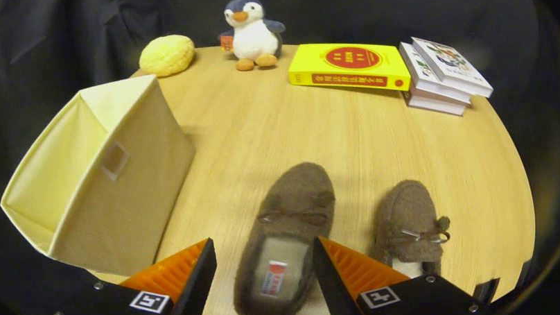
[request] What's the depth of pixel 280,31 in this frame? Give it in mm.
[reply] Pixel 280,31 sits about 479 millimetres away.
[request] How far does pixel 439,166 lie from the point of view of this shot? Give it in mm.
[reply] Pixel 439,166 sits about 324 millimetres away.
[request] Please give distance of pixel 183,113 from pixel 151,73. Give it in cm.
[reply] My estimate is 23.9 centimetres.
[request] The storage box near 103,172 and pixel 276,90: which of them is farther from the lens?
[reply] It's pixel 276,90.
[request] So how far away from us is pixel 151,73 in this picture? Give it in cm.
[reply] Its depth is about 52.9 centimetres.
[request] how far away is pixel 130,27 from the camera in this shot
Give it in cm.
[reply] That's 71.4 centimetres.
